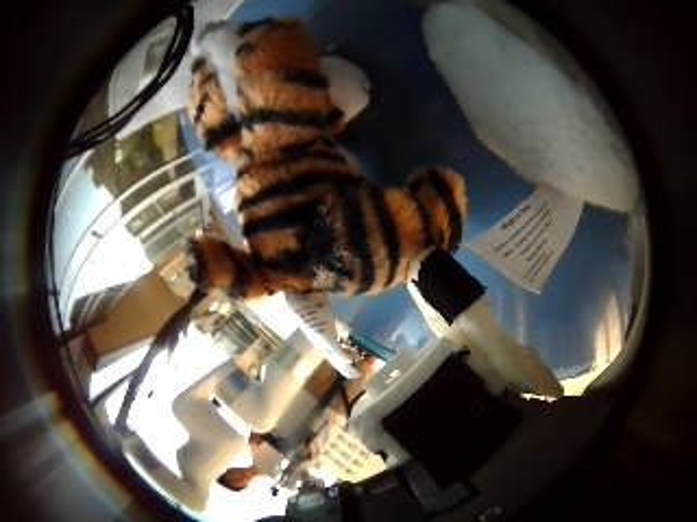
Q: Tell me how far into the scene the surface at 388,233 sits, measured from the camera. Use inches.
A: 1.9 in.
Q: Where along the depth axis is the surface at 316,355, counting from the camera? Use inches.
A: 12.2 in.
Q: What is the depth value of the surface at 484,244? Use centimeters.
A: 7.8 cm.
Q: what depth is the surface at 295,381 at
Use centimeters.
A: 27.4 cm.
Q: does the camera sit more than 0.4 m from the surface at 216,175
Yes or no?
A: No.
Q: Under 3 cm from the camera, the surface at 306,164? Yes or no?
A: No.
